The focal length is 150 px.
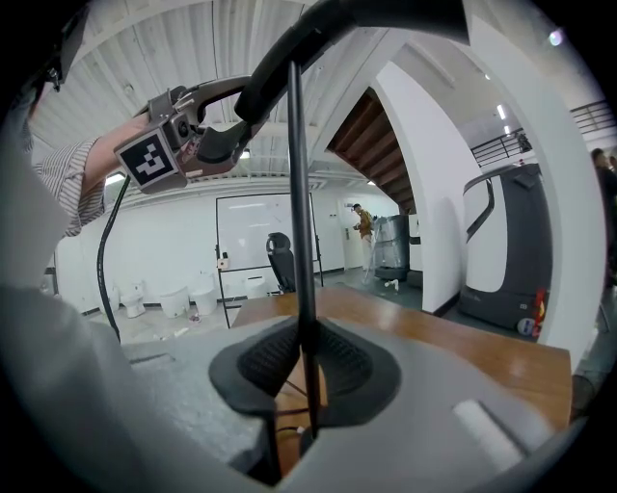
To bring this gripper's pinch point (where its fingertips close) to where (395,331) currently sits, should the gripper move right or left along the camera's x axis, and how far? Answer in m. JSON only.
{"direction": "right", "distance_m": 0.245}

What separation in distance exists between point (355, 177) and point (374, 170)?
968 mm

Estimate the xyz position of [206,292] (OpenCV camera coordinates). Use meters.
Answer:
(-1.850, 0.823, 2.215)

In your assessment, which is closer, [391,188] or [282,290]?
[282,290]

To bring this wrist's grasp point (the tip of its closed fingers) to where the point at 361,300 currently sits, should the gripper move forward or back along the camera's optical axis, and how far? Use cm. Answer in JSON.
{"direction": "forward", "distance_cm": 49.9}

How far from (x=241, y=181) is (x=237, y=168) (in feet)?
1.337

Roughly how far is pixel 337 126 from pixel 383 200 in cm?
318.9

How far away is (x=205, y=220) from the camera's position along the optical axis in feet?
9.263

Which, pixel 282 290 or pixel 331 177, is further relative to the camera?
pixel 331 177

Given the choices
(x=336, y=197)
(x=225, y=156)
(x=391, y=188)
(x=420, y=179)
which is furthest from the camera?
(x=336, y=197)

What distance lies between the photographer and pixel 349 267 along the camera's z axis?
147.12 inches

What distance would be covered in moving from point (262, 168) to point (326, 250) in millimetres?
2441

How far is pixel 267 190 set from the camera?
3.185 meters

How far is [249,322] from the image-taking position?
50.7 cm

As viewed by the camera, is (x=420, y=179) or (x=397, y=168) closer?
(x=420, y=179)

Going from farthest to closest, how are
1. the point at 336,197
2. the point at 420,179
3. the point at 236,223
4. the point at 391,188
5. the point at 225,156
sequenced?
the point at 336,197 > the point at 391,188 > the point at 236,223 > the point at 420,179 > the point at 225,156

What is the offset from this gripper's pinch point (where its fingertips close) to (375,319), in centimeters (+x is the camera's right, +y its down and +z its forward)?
(22.3, 19.0, 32.4)

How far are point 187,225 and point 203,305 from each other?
1.851 m

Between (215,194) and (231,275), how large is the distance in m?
1.918

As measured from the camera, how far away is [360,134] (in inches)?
73.90

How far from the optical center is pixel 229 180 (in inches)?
103.47

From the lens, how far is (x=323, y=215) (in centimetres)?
361.7

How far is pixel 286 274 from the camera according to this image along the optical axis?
4.132 feet

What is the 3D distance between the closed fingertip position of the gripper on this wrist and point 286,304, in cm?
62.7

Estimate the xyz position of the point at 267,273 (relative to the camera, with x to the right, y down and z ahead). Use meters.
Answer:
(-0.951, 0.615, 3.123)

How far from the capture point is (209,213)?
2.855 m

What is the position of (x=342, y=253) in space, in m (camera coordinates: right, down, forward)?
(0.837, 0.193, 3.705)
